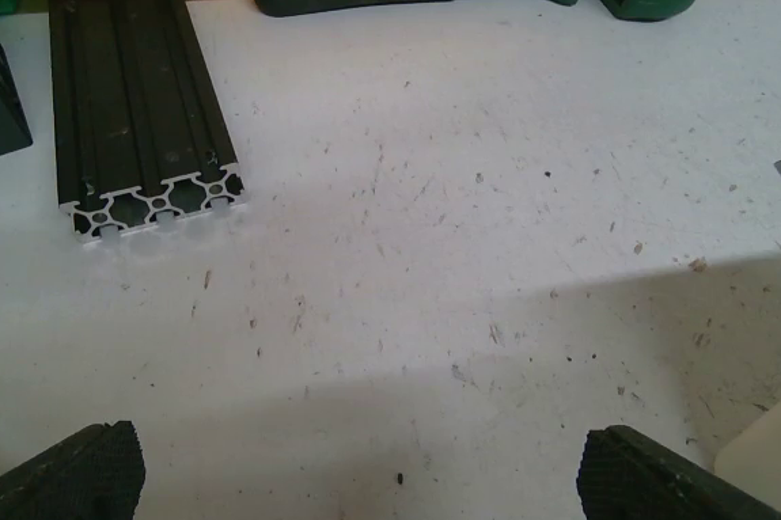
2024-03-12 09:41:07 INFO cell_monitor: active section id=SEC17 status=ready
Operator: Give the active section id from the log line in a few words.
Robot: SEC17
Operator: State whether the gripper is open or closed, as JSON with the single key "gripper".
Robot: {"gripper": "open"}
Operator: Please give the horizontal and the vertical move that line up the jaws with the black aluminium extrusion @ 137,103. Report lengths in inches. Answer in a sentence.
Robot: Pointing the fingers straight at the black aluminium extrusion @ 137,103 calls for a shift of 3.5 inches left and 1.7 inches up.
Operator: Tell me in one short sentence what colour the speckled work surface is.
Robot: The work surface is white.
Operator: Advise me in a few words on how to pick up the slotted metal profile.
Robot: Grip across its sides, avoiding sharp cut edges.
